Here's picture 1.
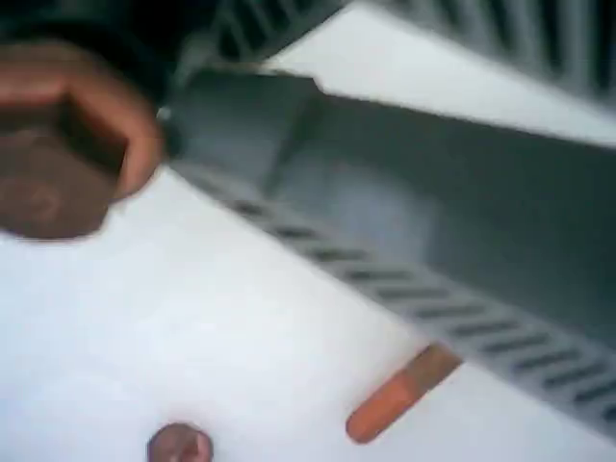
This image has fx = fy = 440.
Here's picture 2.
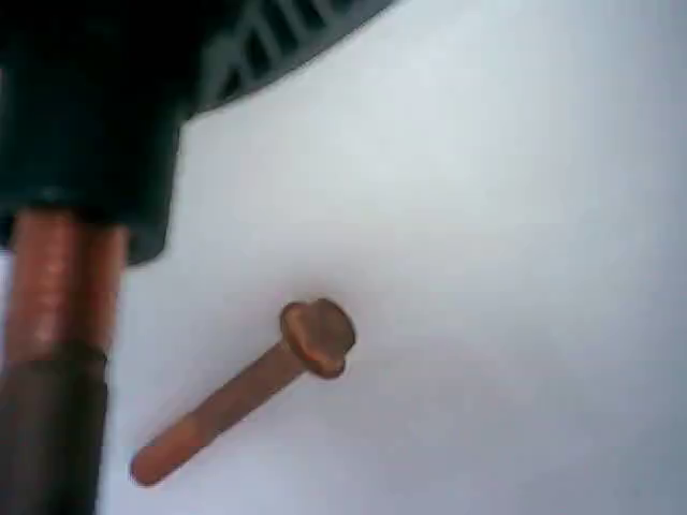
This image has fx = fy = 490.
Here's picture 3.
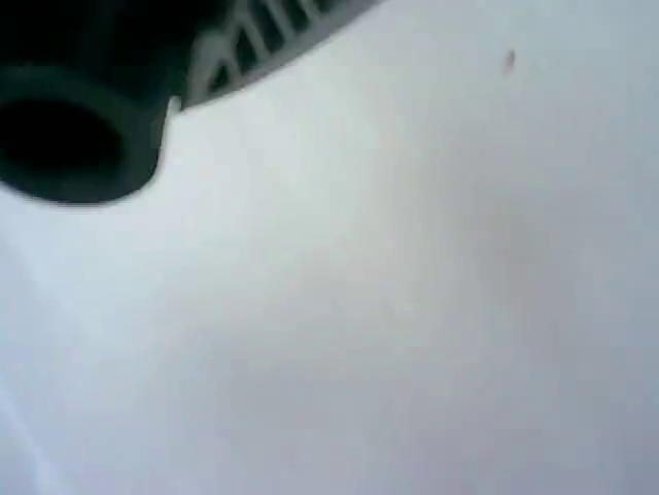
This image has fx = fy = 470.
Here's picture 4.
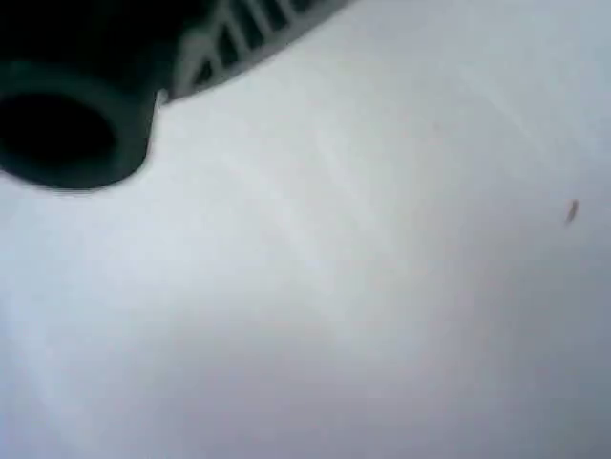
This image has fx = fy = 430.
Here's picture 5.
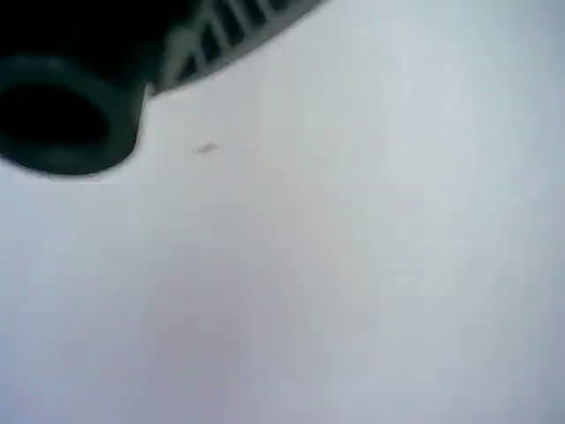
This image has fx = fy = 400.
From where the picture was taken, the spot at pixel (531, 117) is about 25.4cm away.
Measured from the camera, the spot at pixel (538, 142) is 25.3cm away.
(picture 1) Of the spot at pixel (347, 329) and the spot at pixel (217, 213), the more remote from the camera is the spot at pixel (217, 213).
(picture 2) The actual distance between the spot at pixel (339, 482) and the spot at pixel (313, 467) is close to 1.2cm.
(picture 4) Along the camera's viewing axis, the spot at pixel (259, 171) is 19.0cm out.
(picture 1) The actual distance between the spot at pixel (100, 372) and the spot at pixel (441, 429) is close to 17.3cm.
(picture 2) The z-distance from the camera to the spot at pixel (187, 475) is 20.4cm.
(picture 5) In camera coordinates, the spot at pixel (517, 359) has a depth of 24.9cm.
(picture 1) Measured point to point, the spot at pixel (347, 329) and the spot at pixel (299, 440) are 6.4cm apart.
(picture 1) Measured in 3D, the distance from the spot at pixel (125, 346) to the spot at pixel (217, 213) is 10.4cm.
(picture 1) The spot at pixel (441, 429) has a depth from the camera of 21.5cm.
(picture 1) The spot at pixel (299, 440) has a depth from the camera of 20.9cm.
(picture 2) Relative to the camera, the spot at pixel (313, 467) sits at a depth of 20.7cm.
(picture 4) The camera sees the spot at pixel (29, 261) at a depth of 22.3cm.
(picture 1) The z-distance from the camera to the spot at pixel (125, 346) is 23.4cm.
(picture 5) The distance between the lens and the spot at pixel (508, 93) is 25.7cm.
